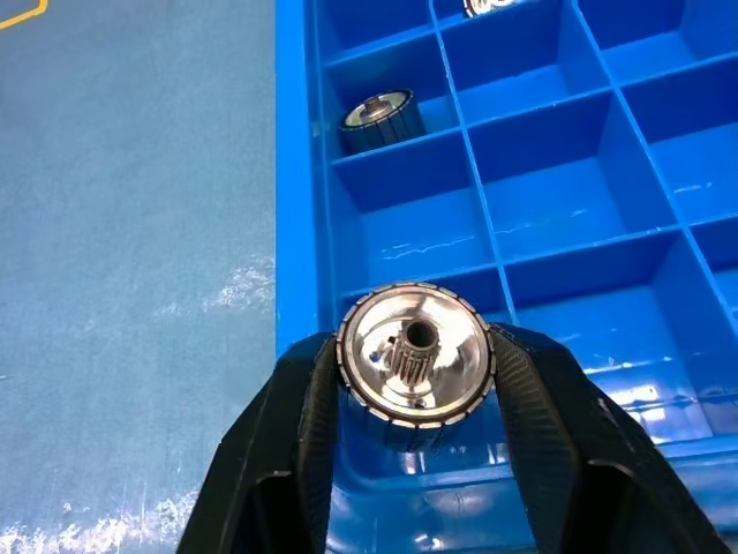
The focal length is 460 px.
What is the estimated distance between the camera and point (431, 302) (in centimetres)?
11.0

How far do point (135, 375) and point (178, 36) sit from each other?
9.48 inches

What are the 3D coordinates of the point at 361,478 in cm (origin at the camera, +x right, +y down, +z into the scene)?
(-0.2, 4.8, 10.8)

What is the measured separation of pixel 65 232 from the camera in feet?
0.854

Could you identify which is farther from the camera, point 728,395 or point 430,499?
point 728,395

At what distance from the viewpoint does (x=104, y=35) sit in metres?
0.340

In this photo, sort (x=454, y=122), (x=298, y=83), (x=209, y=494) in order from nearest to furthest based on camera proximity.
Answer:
(x=209, y=494)
(x=298, y=83)
(x=454, y=122)

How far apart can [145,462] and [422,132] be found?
0.181 metres

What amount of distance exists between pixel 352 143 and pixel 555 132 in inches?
3.11

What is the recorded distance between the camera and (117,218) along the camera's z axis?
0.252 m

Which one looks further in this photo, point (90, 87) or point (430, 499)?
point (90, 87)

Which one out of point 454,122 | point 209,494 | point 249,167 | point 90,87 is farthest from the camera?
point 90,87

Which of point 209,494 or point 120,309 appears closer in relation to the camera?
point 209,494

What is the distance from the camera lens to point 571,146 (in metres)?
0.172

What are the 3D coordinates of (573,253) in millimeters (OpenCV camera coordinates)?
(61, -8, 134)

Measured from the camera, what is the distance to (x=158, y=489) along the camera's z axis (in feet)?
0.586

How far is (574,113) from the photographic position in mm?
158

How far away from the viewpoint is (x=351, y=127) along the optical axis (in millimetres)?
186

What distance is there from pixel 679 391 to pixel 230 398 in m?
0.160

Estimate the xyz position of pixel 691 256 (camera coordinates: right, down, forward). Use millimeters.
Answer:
(88, -6, 122)

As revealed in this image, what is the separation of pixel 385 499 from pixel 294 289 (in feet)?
0.192

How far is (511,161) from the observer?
17.7 centimetres
